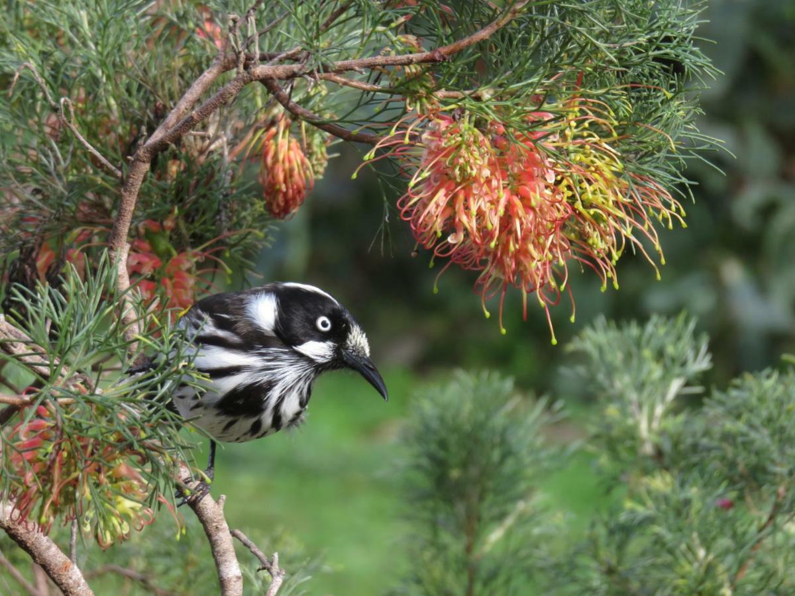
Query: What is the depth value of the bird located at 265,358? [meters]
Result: 0.565 meters
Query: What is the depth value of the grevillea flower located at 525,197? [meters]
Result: 0.461 meters
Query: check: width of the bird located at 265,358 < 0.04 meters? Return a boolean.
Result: false
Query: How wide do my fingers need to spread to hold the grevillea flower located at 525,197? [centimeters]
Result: 9.9 centimeters
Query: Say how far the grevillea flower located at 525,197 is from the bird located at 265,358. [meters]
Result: 0.147 meters
